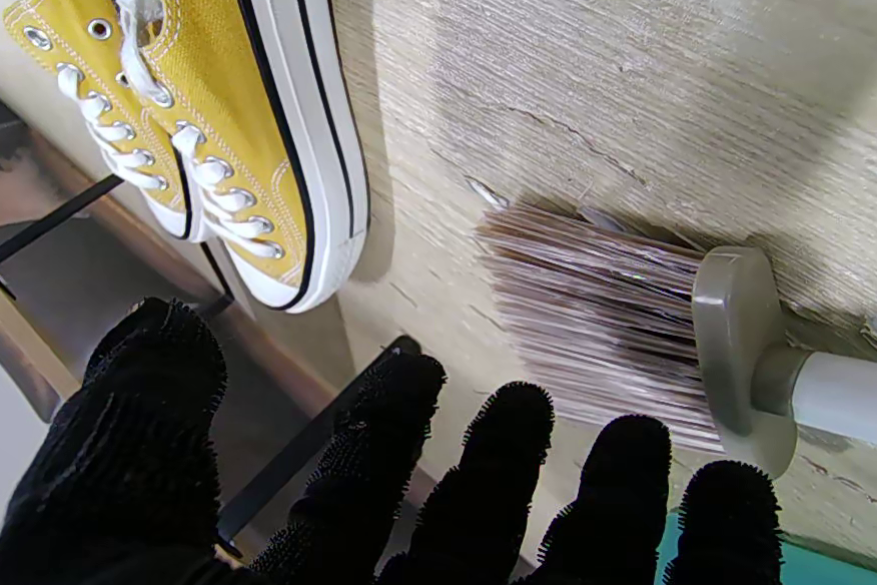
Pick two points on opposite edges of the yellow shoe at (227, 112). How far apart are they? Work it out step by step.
Actual span ≈ 6.7 cm
Endpoints: (162, 125), (345, 90)
Span in pixels = √((345 − 162)² + (125 − 90)²) = 186 px
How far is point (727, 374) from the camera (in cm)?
12.9
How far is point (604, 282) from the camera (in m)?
0.16
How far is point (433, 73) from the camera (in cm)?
17.1
